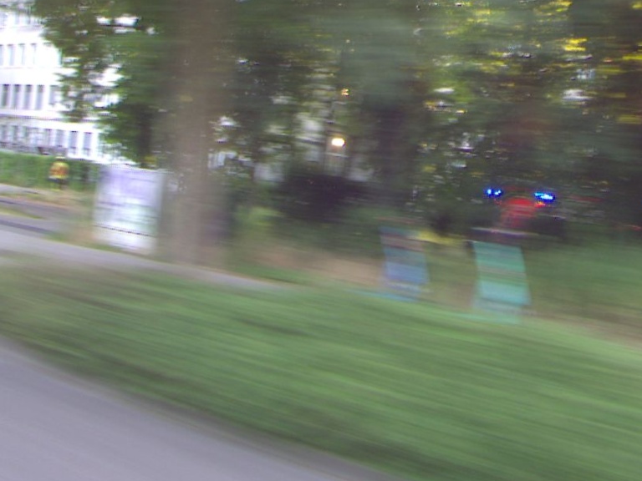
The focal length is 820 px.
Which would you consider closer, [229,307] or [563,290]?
[229,307]

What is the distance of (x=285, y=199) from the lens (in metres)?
17.0

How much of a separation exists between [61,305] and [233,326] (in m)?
1.61

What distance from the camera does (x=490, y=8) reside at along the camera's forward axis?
17.0 ft

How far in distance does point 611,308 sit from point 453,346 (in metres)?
6.02

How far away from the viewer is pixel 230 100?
1391 centimetres

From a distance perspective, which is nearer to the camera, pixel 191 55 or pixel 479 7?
pixel 479 7

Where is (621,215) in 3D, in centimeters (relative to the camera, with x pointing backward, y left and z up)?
(-1702, -622, 51)

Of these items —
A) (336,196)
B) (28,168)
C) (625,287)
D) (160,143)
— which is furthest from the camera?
(28,168)

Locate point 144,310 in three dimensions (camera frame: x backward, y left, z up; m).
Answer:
(-6.29, 1.34, -0.50)

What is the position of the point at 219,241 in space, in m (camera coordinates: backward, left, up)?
(-13.68, 1.69, -0.02)

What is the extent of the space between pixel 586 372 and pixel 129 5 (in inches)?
244

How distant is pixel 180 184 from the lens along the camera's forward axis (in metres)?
7.17

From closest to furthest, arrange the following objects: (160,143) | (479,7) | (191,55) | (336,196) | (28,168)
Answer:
(479,7), (191,55), (336,196), (160,143), (28,168)

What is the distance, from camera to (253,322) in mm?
6052

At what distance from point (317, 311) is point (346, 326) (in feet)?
1.32

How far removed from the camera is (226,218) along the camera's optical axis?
541 inches

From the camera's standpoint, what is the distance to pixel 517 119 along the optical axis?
14.2m

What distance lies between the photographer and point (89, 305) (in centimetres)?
683

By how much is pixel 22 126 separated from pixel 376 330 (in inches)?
2545

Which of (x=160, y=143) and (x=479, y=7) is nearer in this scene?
(x=479, y=7)

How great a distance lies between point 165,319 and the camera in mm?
6092

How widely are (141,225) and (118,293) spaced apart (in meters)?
7.76
